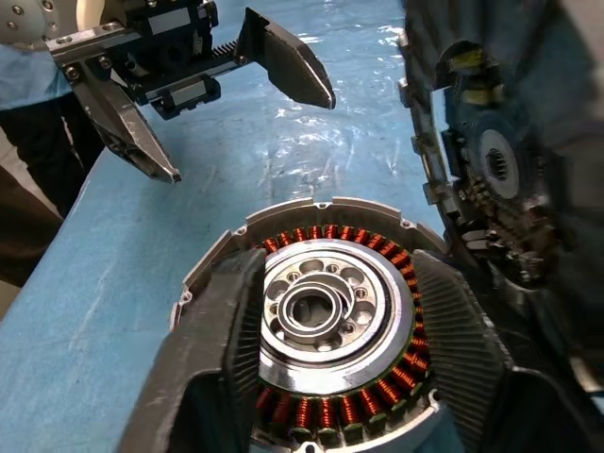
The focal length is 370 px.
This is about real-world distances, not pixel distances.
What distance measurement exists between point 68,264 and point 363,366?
177 mm

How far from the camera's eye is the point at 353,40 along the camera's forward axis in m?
0.422

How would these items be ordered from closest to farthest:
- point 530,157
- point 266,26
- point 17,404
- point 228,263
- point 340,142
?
point 530,157, point 228,263, point 17,404, point 266,26, point 340,142

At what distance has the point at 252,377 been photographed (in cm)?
7.6

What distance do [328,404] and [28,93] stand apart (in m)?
1.140

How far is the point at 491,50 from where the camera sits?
6.1 cm

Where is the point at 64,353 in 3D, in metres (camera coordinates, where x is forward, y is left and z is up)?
(0.162, 0.102, -0.055)

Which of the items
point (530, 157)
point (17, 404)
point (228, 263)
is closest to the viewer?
point (530, 157)

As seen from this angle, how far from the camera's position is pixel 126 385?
5.80 inches

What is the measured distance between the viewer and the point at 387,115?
11.02 inches

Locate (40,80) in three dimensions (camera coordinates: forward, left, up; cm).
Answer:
(91.8, 64.3, 36.9)

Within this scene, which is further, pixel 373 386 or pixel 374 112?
pixel 374 112

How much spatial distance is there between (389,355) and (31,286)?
19.0 centimetres

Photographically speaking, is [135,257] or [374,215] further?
[135,257]

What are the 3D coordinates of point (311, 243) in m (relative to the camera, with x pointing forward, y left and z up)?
(0.142, -0.006, -0.006)

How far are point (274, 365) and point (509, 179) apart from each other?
7.8cm

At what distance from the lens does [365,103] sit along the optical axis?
0.982 feet

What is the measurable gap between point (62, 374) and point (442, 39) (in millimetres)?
180

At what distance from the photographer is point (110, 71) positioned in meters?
0.165

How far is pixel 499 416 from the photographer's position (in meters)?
0.063

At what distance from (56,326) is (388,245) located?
0.156 metres

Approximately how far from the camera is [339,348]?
0.109 metres
